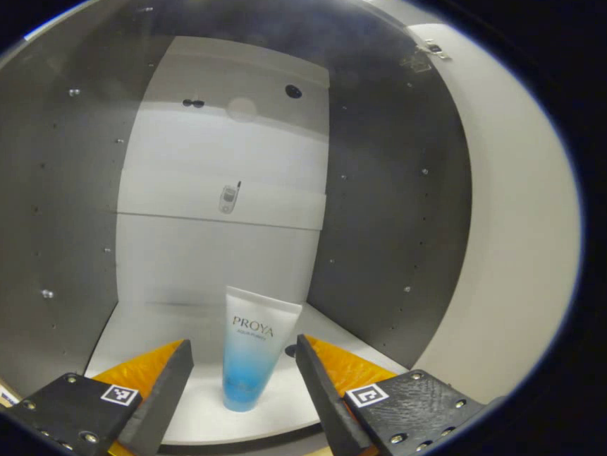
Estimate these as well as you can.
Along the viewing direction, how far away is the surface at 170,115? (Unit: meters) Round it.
0.29 m
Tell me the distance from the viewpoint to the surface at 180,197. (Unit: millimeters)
308 mm
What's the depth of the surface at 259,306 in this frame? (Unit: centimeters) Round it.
12 cm
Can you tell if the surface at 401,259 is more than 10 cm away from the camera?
yes
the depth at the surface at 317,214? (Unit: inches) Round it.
18 in
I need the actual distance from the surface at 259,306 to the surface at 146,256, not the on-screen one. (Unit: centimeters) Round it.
27 cm
